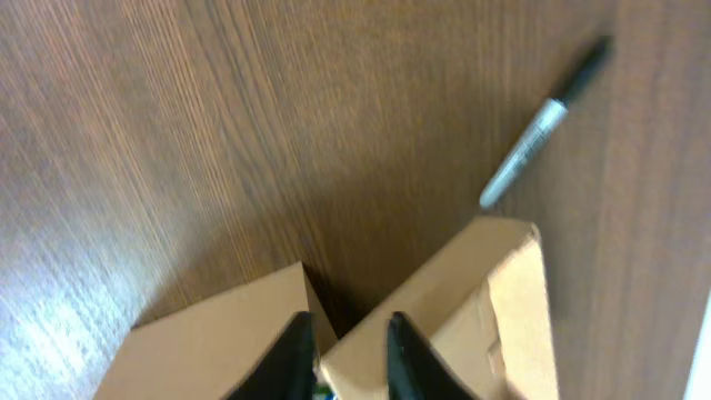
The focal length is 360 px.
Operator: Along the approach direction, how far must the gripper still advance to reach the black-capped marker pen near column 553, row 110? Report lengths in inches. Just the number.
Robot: 8
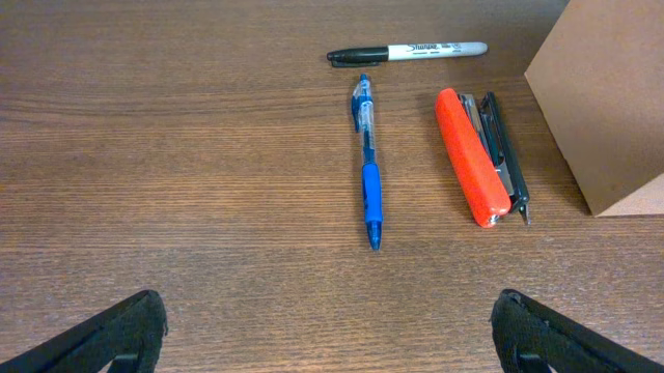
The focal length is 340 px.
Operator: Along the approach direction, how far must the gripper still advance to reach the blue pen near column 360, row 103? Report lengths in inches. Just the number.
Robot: 7
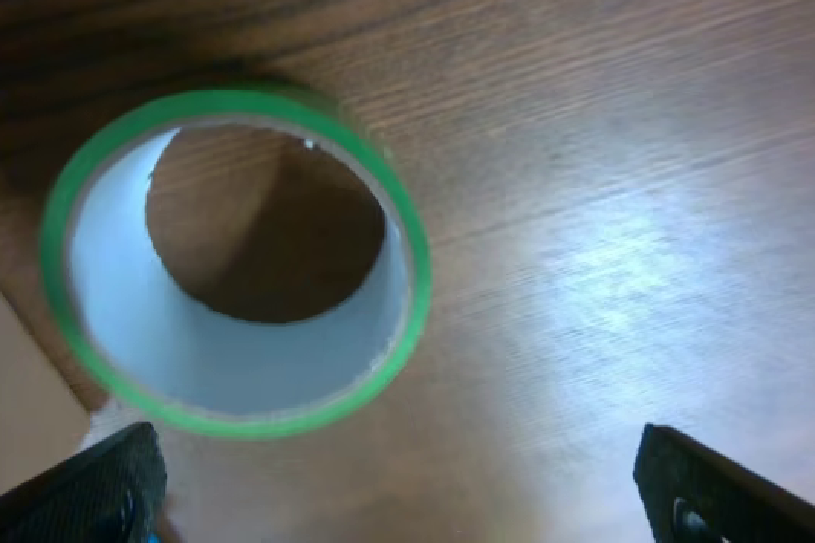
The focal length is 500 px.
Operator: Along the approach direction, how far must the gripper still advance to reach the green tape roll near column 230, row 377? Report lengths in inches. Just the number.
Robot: 2
